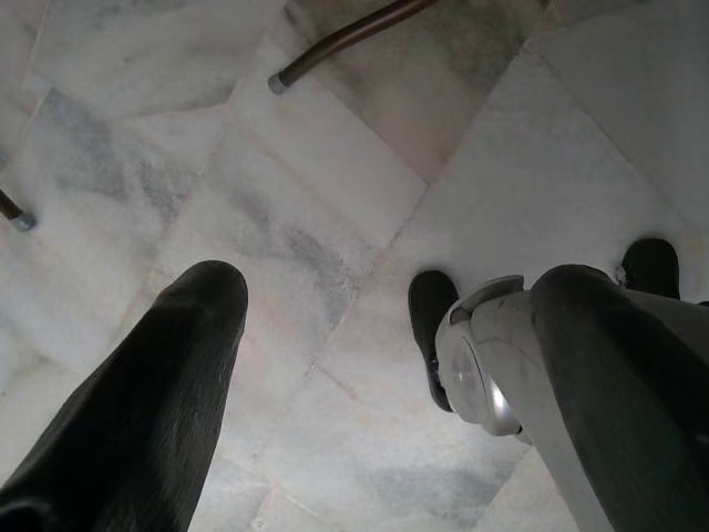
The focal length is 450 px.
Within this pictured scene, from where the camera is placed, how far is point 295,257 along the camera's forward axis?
618 millimetres

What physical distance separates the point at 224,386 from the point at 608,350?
0.07 m

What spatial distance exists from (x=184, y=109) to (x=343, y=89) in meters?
0.22

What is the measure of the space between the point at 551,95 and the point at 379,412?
481 mm

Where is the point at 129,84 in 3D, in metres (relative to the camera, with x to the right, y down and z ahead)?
(-0.321, -0.249, 0.620)

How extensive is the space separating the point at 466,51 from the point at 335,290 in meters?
0.36

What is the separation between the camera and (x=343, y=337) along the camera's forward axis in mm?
619

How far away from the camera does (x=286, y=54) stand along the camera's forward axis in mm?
603

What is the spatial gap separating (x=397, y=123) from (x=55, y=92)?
0.48 m

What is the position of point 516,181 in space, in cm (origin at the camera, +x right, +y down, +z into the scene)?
(20.6, -11.0, 59.5)

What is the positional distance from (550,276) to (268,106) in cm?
57.8

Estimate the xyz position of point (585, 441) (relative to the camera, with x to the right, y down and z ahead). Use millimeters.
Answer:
(41, 32, 82)

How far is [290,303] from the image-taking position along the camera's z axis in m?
0.62

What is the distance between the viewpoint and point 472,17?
0.59m

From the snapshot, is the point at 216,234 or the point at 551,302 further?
the point at 216,234

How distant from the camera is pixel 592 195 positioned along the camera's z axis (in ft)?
1.94

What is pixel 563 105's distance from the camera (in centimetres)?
58.7

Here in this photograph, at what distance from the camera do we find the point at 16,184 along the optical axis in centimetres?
63.7

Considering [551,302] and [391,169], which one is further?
[391,169]

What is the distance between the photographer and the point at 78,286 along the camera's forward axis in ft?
2.10
